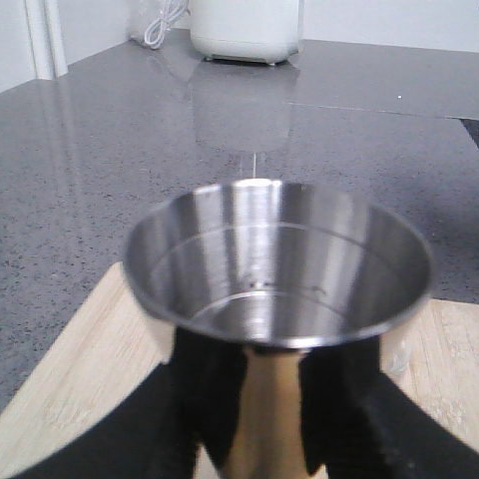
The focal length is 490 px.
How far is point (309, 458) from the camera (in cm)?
7.8
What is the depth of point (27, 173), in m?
0.45
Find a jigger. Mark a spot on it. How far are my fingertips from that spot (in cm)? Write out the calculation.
Where the fingertips would meet: at (265, 359), depth ≈ 11.6 cm
Jigger: at (291, 286), depth ≈ 9.8 cm
Forward = object depth − fingertip depth = 9.8 − 11.6 = -1.8 cm
Right of the fingertips ≈ 0.5 cm
Down from the fingertips ≈ -2.0 cm
Straight-line distance = √(forward² + right² + down²) = √((-1.8)² + 0.5² + (-2.0)²) = 2.7 cm
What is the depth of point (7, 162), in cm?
47.3
